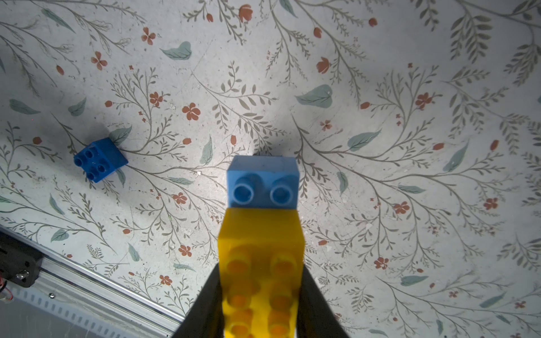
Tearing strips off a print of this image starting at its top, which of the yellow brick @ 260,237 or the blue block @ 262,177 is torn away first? The blue block.
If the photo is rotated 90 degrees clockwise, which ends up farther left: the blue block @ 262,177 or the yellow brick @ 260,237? The yellow brick.
